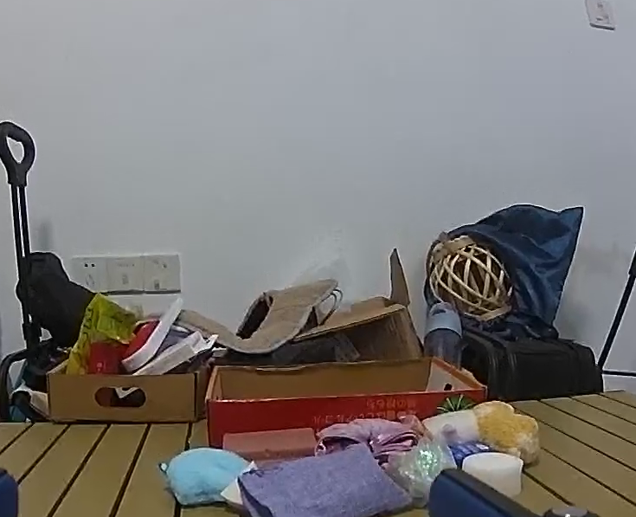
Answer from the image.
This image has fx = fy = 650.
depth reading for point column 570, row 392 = 117.2 cm
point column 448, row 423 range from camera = 68.3 cm
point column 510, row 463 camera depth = 57.4 cm
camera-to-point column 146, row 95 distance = 149.0 cm
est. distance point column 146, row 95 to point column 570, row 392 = 115.2 cm
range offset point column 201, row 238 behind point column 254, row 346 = 48.7 cm
